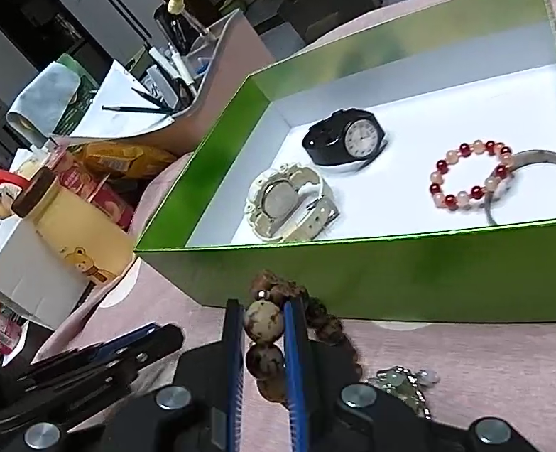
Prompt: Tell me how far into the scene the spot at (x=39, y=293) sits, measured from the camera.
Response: It's roughly 45.4 cm from the lens.

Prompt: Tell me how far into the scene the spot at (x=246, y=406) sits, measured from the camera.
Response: It's roughly 24.7 cm from the lens.

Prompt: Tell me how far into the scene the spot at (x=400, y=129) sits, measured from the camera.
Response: It's roughly 32.5 cm from the lens.

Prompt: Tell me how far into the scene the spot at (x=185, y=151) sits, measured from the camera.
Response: It's roughly 53.5 cm from the lens.

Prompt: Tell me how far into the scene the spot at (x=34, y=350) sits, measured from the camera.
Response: It's roughly 49.9 cm from the lens.

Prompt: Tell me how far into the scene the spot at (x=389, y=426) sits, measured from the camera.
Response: It's roughly 6.9 cm from the lens.

